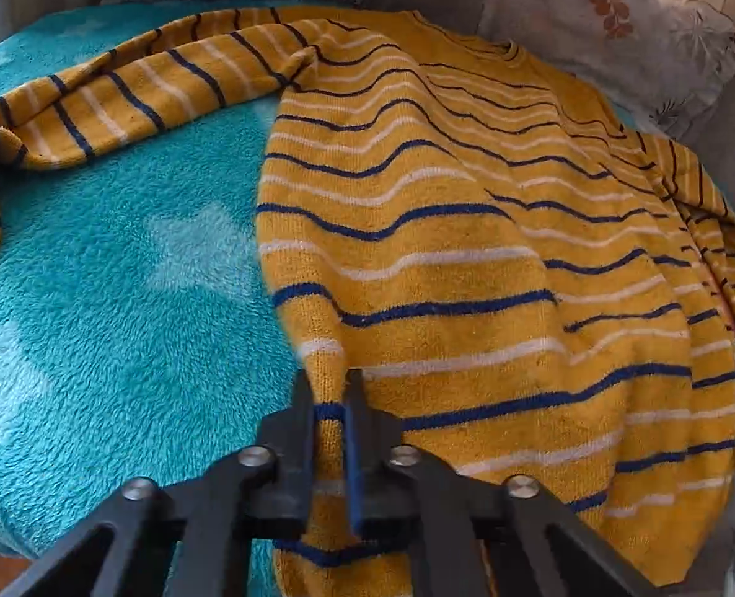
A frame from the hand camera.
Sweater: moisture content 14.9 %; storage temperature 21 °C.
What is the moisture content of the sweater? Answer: 14.9 %
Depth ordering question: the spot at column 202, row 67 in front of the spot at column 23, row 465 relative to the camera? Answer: no
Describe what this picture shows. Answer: A dark gripper is closing on the edge of a striped long-sleeved sweater that is spread out on a fluffy blanket with pale stars.
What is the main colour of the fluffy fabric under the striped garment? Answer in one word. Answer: Turquoise
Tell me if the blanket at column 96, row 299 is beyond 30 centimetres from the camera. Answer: no
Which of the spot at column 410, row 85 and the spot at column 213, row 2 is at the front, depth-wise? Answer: the spot at column 410, row 85
